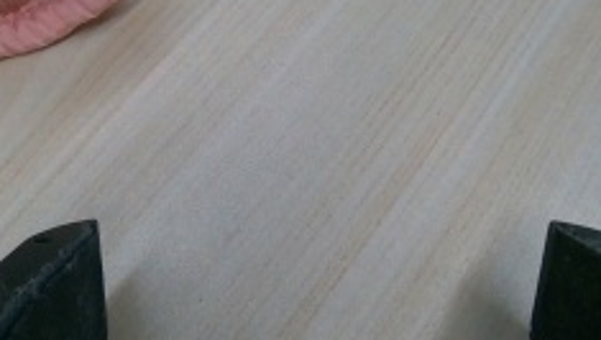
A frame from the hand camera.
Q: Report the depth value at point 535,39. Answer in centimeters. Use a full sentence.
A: The distance between the lens and point 535,39 is 13.8 centimeters.
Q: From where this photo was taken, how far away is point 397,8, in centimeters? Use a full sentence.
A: The z-distance from the camera to point 397,8 is 14.1 centimeters.
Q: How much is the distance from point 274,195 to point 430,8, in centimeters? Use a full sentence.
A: The real-world distance between point 274,195 and point 430,8 is approximately 6.4 centimeters.
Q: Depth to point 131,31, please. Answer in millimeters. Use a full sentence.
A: The z-distance from the camera to point 131,31 is 132 millimeters.
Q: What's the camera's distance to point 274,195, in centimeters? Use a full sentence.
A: Measured from the camera, point 274,195 is 11.4 centimeters away.
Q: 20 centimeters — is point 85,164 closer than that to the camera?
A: Yes.
